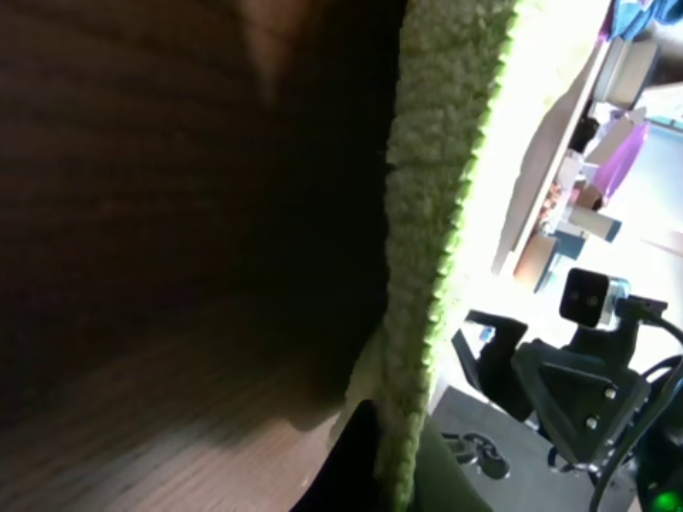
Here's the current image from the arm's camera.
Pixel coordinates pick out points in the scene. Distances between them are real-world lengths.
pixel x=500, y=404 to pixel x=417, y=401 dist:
30.4 centimeters.
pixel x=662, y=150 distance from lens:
267.7 centimeters.
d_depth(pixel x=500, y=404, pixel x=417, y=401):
26.9 centimeters.
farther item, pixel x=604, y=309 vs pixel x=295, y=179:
Pixel x=604, y=309.
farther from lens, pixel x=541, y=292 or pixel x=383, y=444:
Pixel x=541, y=292.
